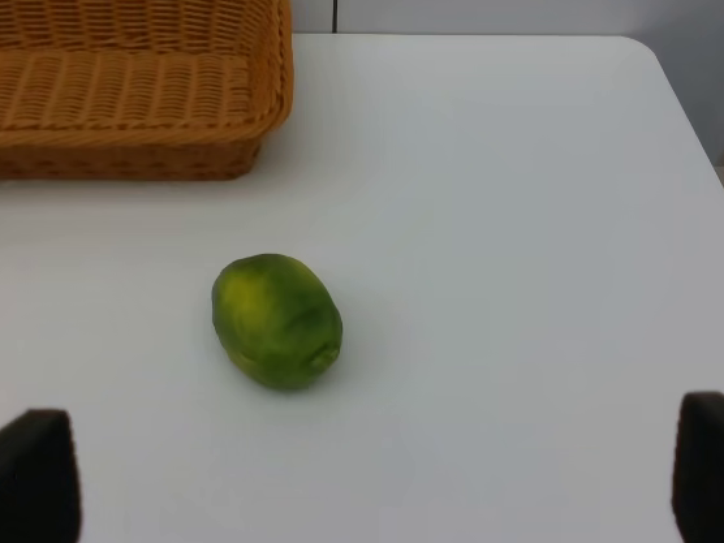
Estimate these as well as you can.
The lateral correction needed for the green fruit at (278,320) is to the left.
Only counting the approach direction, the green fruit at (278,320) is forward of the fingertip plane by 24.8 centimeters.
